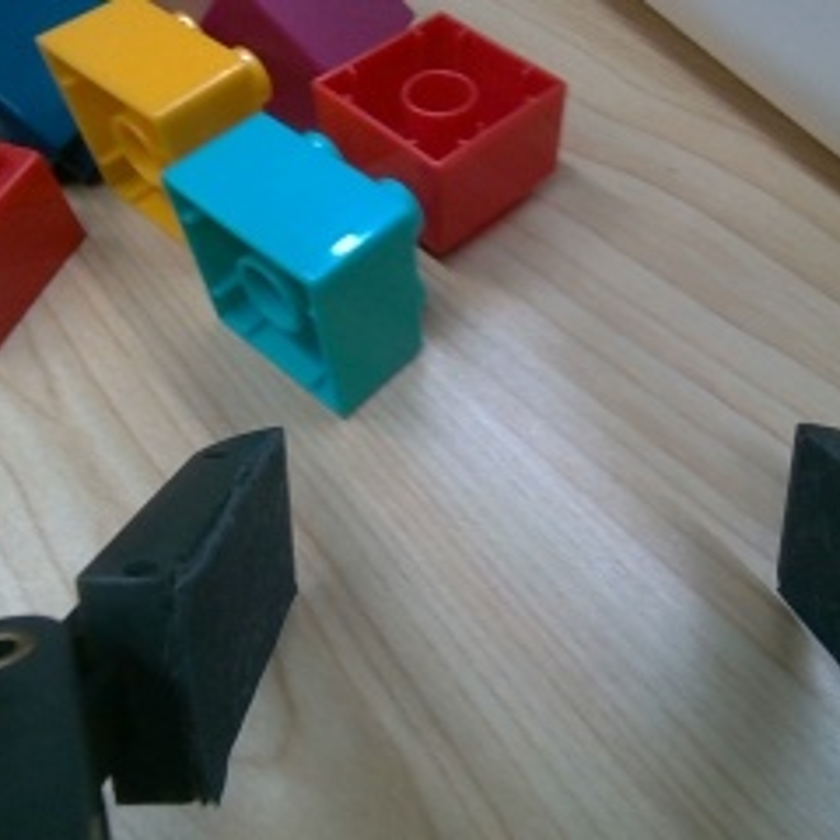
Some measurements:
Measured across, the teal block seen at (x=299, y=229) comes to 0.042 m.
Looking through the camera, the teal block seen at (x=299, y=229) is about 0.099 m away.
